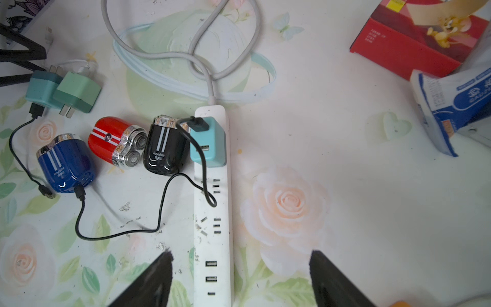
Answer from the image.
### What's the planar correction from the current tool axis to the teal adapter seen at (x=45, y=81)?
left: 29.3 cm; up: 7.3 cm

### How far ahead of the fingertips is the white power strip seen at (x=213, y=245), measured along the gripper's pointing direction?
approx. 6.8 cm

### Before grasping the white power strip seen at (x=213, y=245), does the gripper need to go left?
yes

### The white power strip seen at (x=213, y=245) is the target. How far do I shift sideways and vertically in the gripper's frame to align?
left: 3.1 cm; down: 7.5 cm

